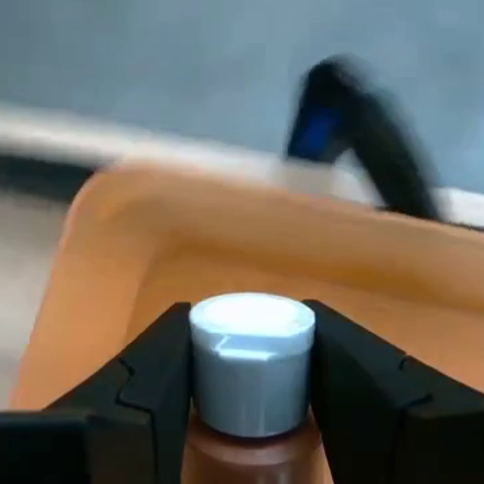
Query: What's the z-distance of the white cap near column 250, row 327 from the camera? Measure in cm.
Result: ~8.7 cm
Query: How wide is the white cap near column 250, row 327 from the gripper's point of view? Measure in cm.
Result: ~2.2 cm
